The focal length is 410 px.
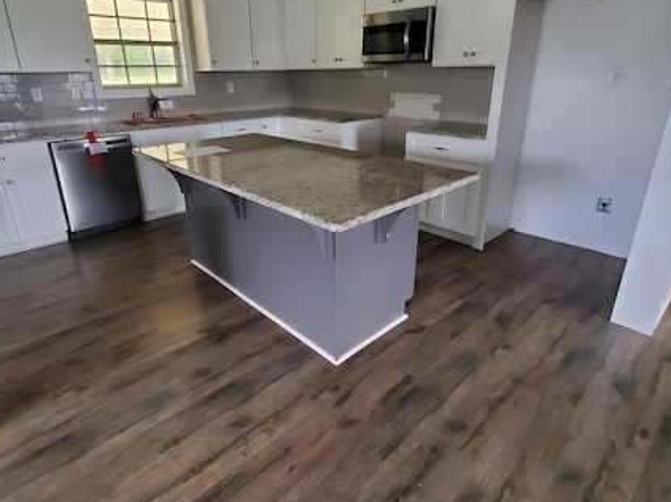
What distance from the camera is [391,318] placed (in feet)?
7.71

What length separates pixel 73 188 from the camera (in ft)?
10.6

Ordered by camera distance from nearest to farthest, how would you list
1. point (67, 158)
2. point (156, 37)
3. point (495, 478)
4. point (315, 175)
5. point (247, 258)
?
point (495, 478)
point (315, 175)
point (247, 258)
point (67, 158)
point (156, 37)

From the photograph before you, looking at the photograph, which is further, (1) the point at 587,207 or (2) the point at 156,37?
(2) the point at 156,37

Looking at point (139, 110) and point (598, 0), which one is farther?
point (139, 110)

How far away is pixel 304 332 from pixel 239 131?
8.81 ft

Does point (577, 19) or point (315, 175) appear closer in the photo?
point (315, 175)

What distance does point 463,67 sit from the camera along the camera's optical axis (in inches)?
136

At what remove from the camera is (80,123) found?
140 inches

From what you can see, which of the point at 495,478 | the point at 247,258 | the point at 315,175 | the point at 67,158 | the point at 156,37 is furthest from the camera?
the point at 156,37

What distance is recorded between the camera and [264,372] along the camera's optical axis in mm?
2019

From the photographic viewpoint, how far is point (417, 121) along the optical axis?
3985mm

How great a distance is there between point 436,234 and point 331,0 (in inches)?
100

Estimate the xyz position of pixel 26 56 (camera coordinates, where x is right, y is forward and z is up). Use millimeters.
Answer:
(-2491, 2941, 1567)

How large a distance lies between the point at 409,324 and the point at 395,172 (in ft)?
2.98

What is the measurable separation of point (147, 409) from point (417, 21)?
3.30m

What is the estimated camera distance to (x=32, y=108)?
10.9 feet

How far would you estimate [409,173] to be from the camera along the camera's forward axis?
6.31 ft

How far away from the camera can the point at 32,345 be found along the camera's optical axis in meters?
2.15

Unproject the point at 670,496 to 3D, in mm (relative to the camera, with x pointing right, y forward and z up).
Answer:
(1122, 1553, -814)

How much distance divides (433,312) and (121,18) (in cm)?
395

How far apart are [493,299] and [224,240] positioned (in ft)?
5.67

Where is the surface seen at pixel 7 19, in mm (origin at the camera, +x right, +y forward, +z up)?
(-2540, 2784, 1786)
